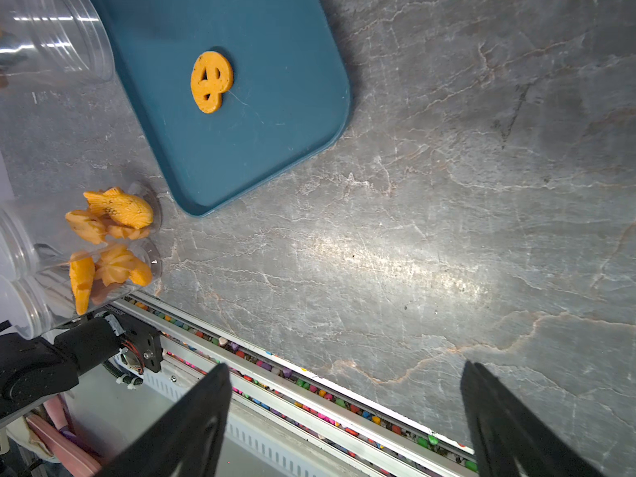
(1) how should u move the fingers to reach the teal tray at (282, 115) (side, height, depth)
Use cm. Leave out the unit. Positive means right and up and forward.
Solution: [-5.3, +6.3, +17.4]
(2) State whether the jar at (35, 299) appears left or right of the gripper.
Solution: left
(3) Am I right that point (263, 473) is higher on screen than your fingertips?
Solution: No
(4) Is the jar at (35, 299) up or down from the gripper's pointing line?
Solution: down
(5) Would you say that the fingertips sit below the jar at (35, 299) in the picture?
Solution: Yes
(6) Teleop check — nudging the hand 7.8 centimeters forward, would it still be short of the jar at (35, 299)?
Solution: Yes
